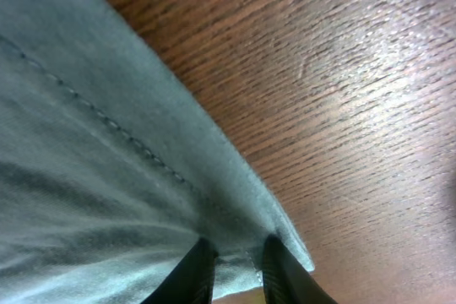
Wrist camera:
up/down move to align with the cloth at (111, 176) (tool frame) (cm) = up: 3.5
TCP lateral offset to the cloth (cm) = left: 3.3
